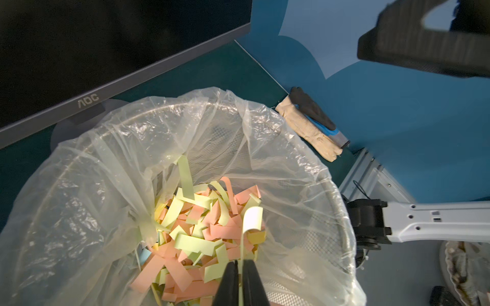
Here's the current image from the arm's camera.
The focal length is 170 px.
Along the gripper's pointing direction, the plastic-lined bin seen at (x=79, y=198) lies ahead of the fingertips by 2.7 centimeters.
In the left-right direction, the plastic-lined bin seen at (x=79, y=198) is displaced from the claw by 10.4 centimeters to the left.
In the gripper's frame, the plastic-lined bin seen at (x=79, y=198) sits relative to its pointing line, up or down, at 2.1 centimeters up.
